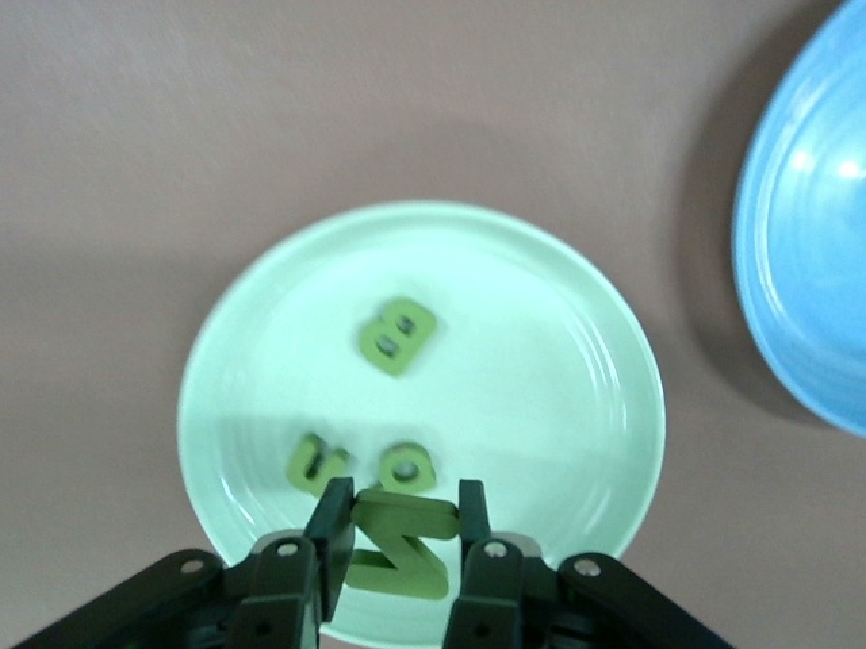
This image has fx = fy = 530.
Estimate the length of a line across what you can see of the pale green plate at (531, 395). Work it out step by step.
Actual span ≈ 18.7 cm
Edge pixels: (183, 381), (661, 385)
Span in pixels = √((661 − 183)² + (385 − 381)²) = 478 px
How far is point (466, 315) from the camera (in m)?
0.223
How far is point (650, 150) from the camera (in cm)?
21.4
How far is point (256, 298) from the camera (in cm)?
20.1
